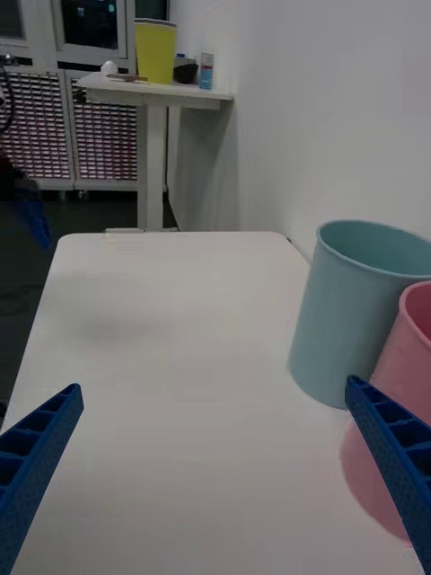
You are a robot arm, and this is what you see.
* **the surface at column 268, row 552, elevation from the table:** 0 mm
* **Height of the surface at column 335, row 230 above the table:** 209 mm
